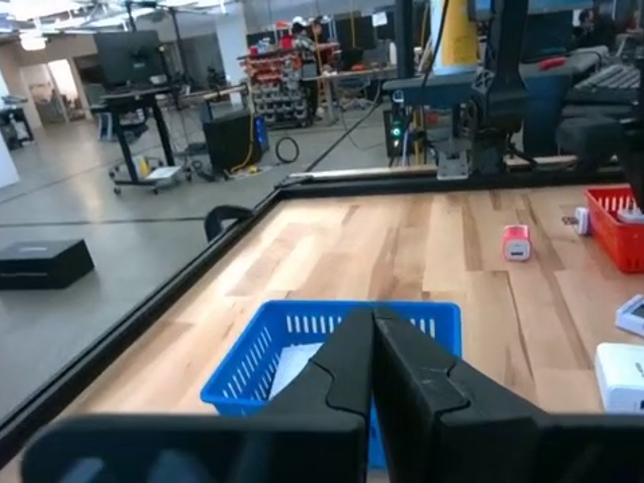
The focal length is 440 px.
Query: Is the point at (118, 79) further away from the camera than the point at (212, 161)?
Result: no
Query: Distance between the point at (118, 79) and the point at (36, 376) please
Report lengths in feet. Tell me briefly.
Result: Estimated: 8.3 ft.
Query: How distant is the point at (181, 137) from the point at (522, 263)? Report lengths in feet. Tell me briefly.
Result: Estimated: 16.6 ft.
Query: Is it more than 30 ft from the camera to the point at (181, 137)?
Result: no
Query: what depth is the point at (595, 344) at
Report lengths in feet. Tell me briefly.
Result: Close to 1.1 ft.
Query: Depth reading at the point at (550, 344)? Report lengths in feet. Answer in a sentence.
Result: I'd say 1.1 ft.
